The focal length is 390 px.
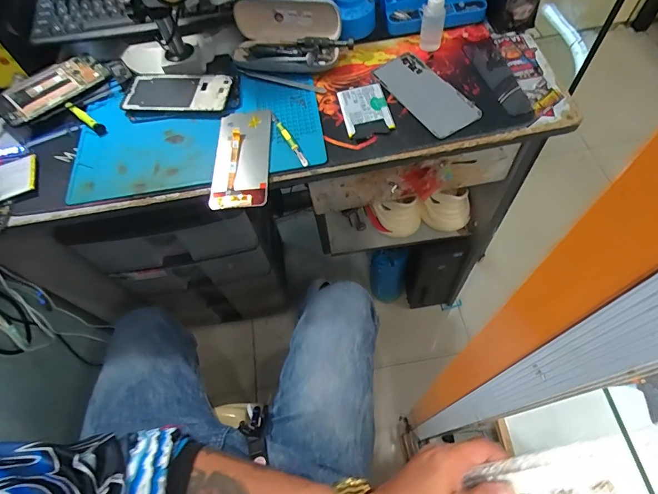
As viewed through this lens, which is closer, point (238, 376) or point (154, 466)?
point (154, 466)

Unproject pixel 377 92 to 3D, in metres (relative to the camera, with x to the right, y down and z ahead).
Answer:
(0.067, -0.215, 0.545)

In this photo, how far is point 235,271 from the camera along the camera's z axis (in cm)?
91.7

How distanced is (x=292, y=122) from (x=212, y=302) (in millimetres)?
670

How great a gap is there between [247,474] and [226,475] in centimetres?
1.8

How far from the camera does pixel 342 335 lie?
1.806ft

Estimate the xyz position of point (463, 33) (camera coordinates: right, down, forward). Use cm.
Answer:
(20.3, -32.2, 59.0)

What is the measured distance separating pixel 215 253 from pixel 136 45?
0.384m

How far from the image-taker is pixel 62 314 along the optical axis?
70.9 centimetres

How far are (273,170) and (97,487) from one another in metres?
0.365

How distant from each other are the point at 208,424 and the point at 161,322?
24.3 centimetres

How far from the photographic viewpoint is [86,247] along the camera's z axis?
27.79 inches

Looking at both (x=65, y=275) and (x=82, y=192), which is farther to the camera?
(x=65, y=275)

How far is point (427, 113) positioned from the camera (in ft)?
1.723

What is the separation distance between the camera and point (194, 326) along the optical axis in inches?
44.45

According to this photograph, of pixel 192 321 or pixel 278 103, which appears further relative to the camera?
pixel 192 321

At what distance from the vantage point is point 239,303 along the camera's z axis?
3.480 feet

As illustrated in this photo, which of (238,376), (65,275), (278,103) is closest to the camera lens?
(278,103)

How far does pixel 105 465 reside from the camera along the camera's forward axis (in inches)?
12.56

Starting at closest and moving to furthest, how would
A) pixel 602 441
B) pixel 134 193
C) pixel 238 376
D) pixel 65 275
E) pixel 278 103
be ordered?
pixel 602 441
pixel 134 193
pixel 278 103
pixel 65 275
pixel 238 376

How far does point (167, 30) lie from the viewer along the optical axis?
57.3 centimetres

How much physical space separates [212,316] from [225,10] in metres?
0.789

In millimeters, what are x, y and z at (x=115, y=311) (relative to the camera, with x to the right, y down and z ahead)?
(-456, 138, 836)
